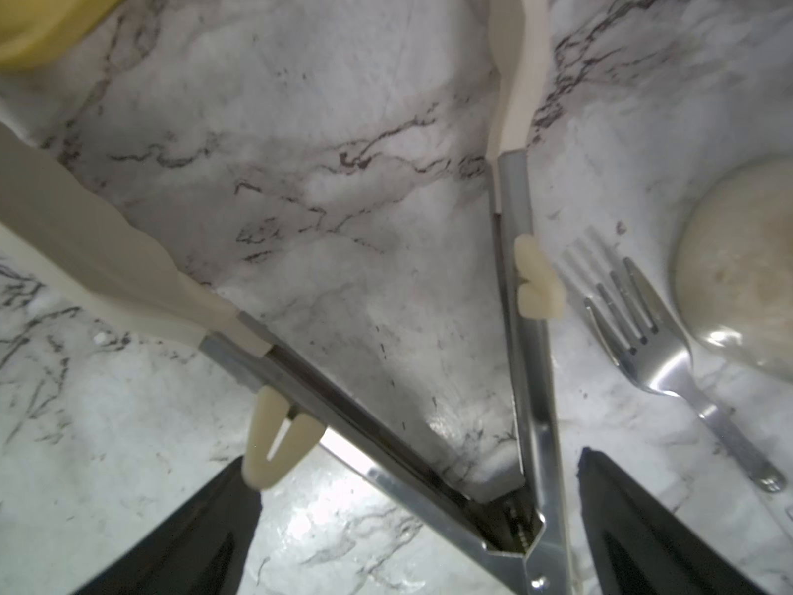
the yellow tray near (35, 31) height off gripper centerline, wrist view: 0.11 metres up
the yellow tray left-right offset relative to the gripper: 0.10 metres left
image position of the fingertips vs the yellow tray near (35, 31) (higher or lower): lower
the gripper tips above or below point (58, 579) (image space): above
